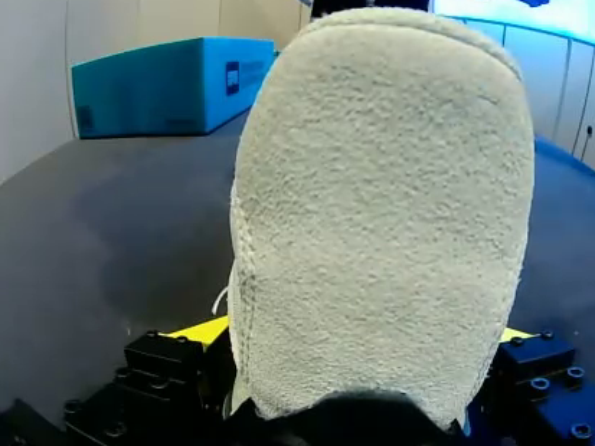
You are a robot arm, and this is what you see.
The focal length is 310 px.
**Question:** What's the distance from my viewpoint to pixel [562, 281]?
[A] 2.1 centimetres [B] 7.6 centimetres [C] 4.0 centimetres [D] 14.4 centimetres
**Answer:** [D] 14.4 centimetres

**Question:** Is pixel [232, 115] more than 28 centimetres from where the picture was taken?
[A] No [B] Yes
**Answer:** [B] Yes

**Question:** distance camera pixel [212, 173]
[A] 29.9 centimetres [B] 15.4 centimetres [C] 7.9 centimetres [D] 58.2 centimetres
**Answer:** [A] 29.9 centimetres

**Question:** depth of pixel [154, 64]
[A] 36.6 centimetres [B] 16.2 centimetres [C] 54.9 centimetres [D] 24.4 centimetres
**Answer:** [A] 36.6 centimetres

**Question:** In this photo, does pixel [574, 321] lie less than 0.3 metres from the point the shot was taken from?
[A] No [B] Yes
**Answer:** [B] Yes

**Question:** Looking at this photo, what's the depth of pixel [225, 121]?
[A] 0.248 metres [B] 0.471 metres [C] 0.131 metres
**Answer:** [B] 0.471 metres

